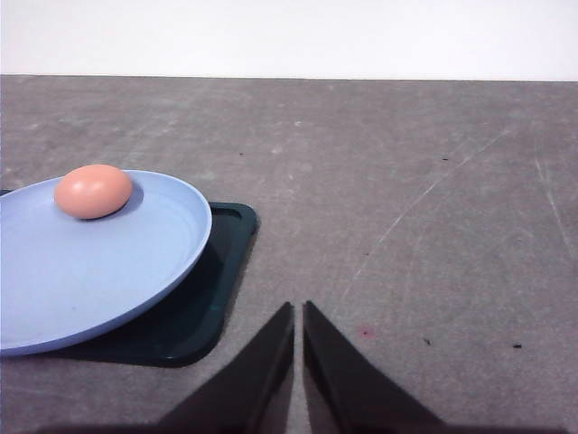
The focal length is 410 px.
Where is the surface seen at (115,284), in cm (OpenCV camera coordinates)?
(-12.6, 4.7, 28.5)

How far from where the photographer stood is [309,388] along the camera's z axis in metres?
0.10

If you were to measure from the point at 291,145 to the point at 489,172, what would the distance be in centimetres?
21.7

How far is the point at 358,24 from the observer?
641mm

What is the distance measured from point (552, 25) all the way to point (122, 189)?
654 millimetres

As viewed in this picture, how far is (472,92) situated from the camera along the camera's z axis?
624mm

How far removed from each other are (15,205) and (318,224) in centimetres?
25.2

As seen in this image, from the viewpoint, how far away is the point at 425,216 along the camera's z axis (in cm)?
35.9

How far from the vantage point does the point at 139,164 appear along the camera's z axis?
0.45 m

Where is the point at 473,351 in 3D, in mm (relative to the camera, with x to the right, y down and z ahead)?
(105, 81, 245)

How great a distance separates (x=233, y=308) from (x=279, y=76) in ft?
1.70

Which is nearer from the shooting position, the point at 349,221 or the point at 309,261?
the point at 309,261

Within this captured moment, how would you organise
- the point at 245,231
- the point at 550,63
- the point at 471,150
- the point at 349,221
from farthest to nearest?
the point at 550,63 → the point at 471,150 → the point at 349,221 → the point at 245,231

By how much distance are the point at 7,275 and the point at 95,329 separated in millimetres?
117

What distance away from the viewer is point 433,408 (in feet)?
0.71

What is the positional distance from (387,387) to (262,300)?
21.0 centimetres

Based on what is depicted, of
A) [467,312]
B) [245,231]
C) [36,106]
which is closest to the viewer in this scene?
[467,312]

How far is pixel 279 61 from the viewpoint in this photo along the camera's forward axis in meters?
0.68

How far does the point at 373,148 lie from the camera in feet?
1.54

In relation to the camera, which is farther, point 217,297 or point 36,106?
point 36,106

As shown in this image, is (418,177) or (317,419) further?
(418,177)

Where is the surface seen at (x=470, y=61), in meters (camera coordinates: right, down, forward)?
(0.278, -0.247, 0.656)

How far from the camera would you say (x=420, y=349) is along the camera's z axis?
0.25m
